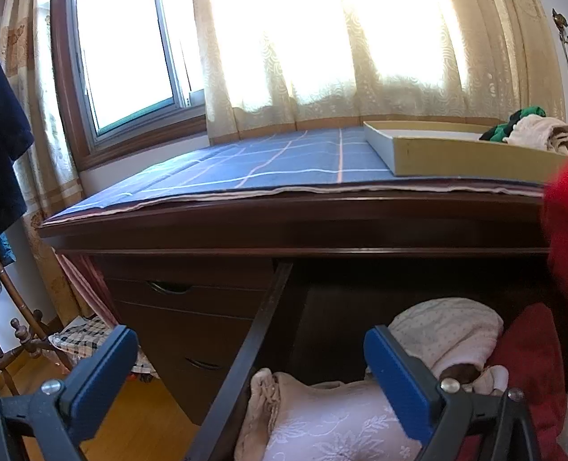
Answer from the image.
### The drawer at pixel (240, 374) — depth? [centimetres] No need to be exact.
14 cm from the camera.

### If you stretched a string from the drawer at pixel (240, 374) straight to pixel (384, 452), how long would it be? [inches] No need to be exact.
Somewhere around 4 in.

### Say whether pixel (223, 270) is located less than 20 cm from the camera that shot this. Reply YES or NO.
NO

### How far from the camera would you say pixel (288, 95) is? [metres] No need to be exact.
Roughly 0.69 m from the viewpoint.

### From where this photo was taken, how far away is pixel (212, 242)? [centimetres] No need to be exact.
Looks like 24 cm.

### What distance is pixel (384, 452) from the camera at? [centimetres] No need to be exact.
Approximately 9 cm.

